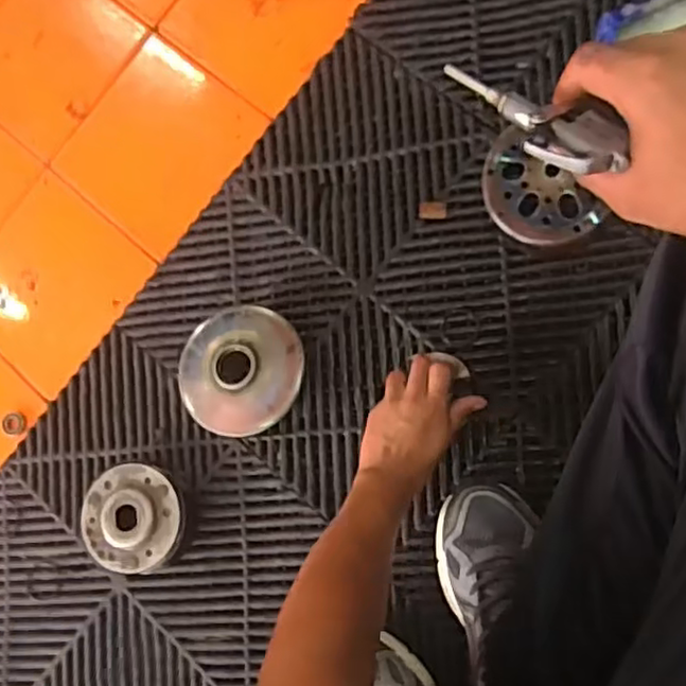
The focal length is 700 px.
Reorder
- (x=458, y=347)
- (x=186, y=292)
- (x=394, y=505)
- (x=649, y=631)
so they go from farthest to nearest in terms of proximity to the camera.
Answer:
1. (x=186, y=292)
2. (x=458, y=347)
3. (x=394, y=505)
4. (x=649, y=631)

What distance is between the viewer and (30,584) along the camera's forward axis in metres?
0.757

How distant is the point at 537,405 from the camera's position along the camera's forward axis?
2.152 ft

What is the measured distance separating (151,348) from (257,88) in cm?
30.3

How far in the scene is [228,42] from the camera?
832 mm

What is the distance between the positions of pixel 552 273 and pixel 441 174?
154mm

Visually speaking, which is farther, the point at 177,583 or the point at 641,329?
the point at 177,583

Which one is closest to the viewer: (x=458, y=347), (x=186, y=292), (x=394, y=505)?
(x=394, y=505)

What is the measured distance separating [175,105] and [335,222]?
22.5cm

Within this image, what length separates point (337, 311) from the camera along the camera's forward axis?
735 mm

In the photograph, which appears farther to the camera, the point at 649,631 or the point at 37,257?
the point at 37,257

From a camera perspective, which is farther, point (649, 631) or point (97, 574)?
point (97, 574)

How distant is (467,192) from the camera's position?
72.9 centimetres

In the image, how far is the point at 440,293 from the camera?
71.8 cm

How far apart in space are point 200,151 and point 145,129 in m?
0.070

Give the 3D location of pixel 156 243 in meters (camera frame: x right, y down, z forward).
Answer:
(-0.203, -0.105, 0.805)

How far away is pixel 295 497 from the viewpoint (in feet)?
2.312

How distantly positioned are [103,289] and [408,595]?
1.552 feet

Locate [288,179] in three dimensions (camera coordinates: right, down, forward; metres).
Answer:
(-0.056, -0.170, 0.784)

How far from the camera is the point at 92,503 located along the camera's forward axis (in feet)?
2.386

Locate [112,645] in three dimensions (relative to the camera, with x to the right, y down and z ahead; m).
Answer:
(-0.241, 0.317, 0.712)

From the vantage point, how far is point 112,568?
713 mm

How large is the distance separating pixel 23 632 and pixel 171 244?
1.490ft
